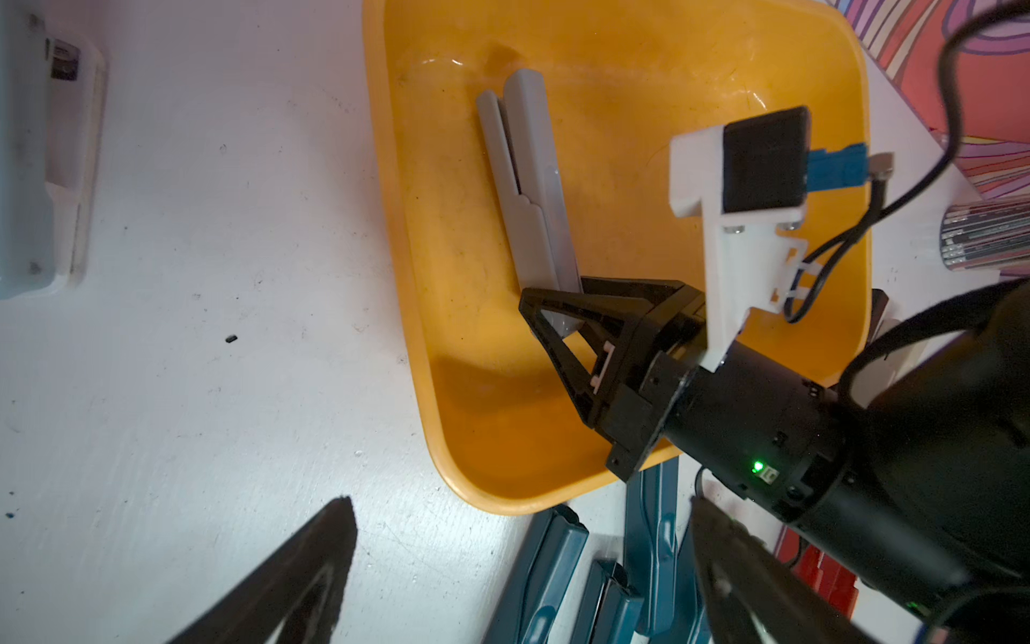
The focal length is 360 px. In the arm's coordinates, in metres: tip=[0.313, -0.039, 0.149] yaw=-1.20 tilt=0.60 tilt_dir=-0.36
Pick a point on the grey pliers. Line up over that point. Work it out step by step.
Grey pliers: pixel (524, 177)
Going straight down, the gripper lands at: (452, 436)
Offset right in the picture: about 0.053 m
Offset up in the picture: about 0.120 m
Picture right, in the arm's axes = (cos(yaw), sin(yaw)) = (cos(-1.20), sin(-1.20)) = (0.362, -0.932)
Picture up, in the arm's axes = (-sin(yaw), cos(yaw)) = (0.932, 0.362)
Move = offset right * picture right + offset up * picture up = 0.053 * (0.362, -0.932) + 0.120 * (0.932, 0.362) = (0.131, -0.006) m
New position = tip + move = (0.313, -0.039) + (0.131, -0.006) = (0.444, -0.045) m
Length of the move = sqrt(0.131^2 + (-0.006)^2) = 0.131 m
Lined up before the move (within 0.02 m)? 0.131 >= 0.02, so no
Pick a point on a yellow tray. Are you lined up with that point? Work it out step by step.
Yellow tray: pixel (402, 278)
Going straight down, the gripper lands at: (452, 436)
Offset right in the picture: about -0.021 m
Offset up in the picture: about 0.063 m
Picture right, in the arm's axes = (cos(yaw), sin(yaw)) = (cos(-1.20), sin(-1.20)) = (0.362, -0.932)
Picture up, in the arm's axes = (-sin(yaw), cos(yaw)) = (0.932, 0.362)
Move = offset right * picture right + offset up * picture up = -0.021 * (0.362, -0.932) + 0.063 * (0.932, 0.362) = (0.051, 0.042) m
New position = tip + move = (0.313, -0.039) + (0.051, 0.042) = (0.364, 0.003) m
Length of the move = sqrt(0.051^2 + 0.042^2) = 0.066 m
Lined up (within 0.02 m)? 0.066 >= 0.02, so no
